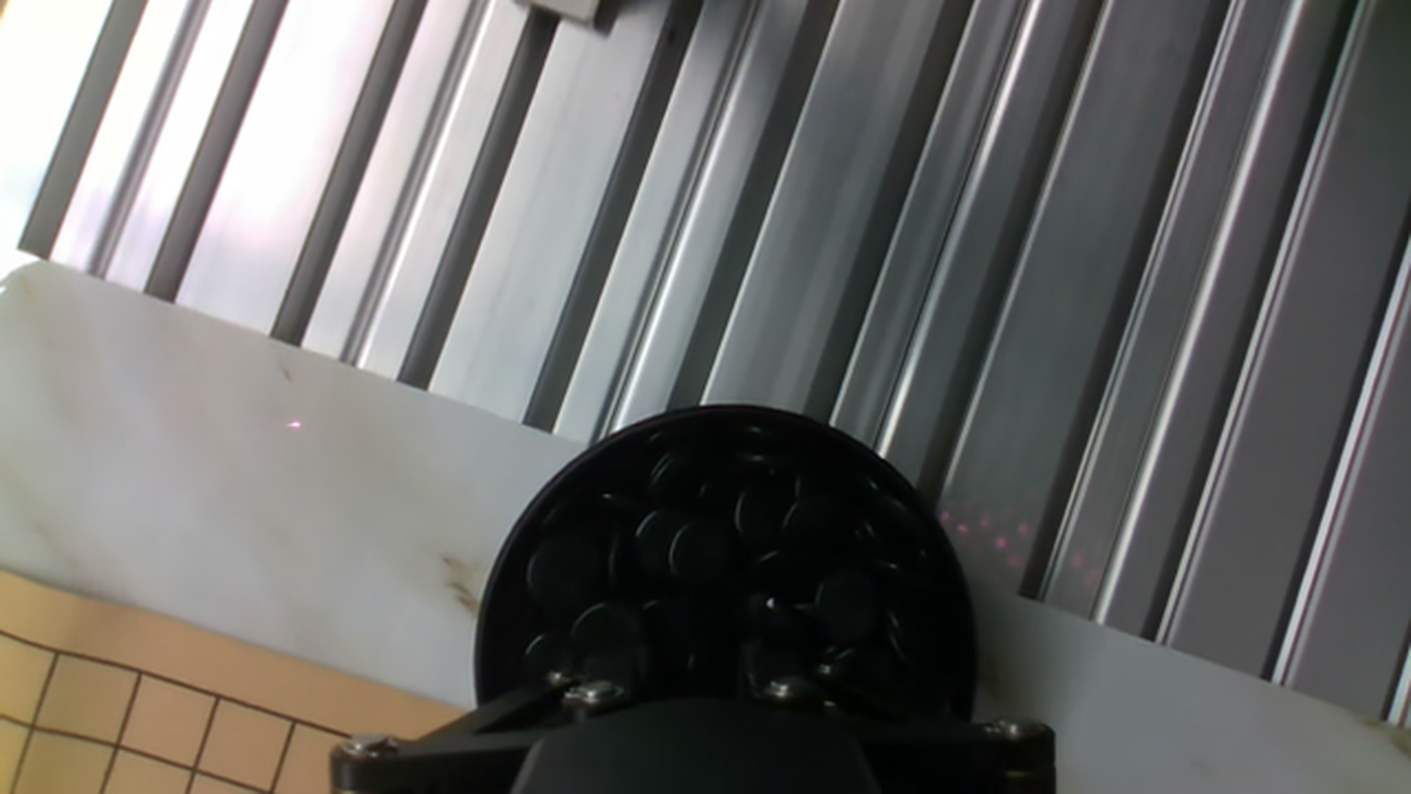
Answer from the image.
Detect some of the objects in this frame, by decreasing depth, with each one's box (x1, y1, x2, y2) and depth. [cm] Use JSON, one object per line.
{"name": "beige grid board", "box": [0, 571, 459, 794], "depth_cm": 29.2}
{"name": "black round disc", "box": [670, 521, 734, 589], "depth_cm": 26.5}
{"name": "black round bowl", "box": [476, 406, 977, 719], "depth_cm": 26.4}
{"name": "black round disc", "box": [814, 571, 877, 646], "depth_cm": 26.3}
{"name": "black round disc", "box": [525, 534, 604, 613], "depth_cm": 26.0}

